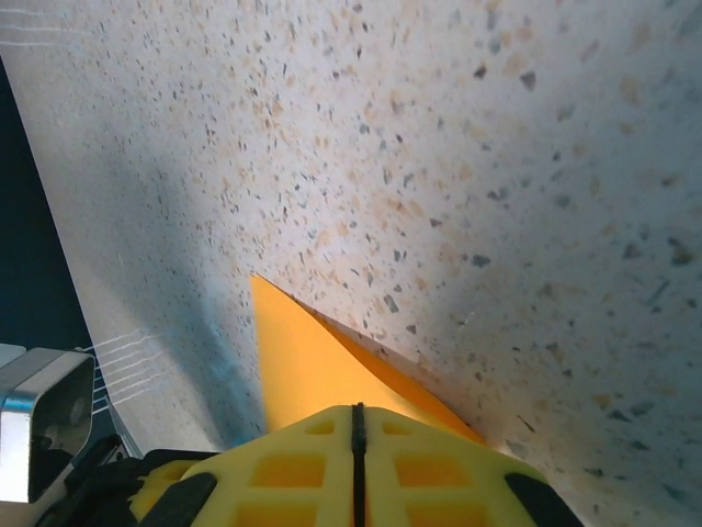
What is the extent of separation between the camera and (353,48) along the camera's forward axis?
8.8 cm

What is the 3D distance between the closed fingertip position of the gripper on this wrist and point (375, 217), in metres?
0.046

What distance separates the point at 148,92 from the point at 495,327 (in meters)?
0.173

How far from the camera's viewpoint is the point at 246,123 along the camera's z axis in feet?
0.420

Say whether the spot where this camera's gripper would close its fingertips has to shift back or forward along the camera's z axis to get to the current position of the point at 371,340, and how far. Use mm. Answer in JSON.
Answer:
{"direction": "forward", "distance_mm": 19}

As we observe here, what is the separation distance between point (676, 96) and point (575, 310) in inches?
1.29

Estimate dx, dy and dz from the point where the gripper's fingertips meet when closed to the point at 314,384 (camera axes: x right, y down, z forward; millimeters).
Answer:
(-14, 4, 48)

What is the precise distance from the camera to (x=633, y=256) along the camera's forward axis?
0.197 ft

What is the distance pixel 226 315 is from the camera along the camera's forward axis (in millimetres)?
185

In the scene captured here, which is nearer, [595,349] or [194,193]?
[595,349]

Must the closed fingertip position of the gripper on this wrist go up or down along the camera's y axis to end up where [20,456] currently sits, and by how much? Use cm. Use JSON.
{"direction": "down", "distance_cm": 2.9}

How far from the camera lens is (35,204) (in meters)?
0.583

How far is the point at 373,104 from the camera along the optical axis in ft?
0.290

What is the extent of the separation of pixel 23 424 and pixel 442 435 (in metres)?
0.144

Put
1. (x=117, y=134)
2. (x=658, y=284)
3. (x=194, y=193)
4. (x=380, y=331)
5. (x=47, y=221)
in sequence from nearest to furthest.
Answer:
(x=658, y=284) → (x=380, y=331) → (x=194, y=193) → (x=117, y=134) → (x=47, y=221)

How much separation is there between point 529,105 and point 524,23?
1.2 centimetres

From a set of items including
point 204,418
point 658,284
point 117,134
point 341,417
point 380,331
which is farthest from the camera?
point 204,418

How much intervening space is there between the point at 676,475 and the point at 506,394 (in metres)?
0.028

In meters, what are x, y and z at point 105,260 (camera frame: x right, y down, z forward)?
(-0.210, -0.006, 0.363)

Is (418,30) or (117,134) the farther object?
(117,134)

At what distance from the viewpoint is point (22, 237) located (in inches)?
22.95

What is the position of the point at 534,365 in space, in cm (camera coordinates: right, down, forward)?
(3.3, 1.8, 7.7)

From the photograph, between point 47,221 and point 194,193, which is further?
point 47,221

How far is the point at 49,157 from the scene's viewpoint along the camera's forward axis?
439 mm

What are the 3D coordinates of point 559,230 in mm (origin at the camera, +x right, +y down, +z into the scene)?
(33, -6, 67)

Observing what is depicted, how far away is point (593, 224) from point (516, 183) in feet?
0.045

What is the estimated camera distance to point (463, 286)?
0.276ft
